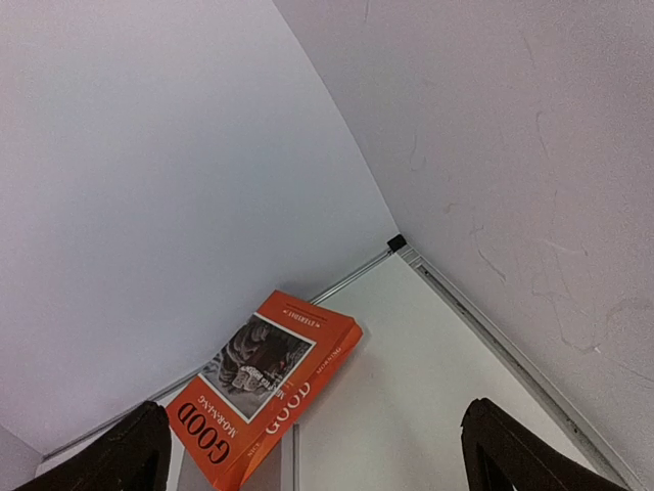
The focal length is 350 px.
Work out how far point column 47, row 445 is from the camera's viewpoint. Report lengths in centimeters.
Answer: 66.5 cm
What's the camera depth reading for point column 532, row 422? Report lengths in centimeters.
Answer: 27.9 cm
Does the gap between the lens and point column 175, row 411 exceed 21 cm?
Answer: yes
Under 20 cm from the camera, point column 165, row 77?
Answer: no
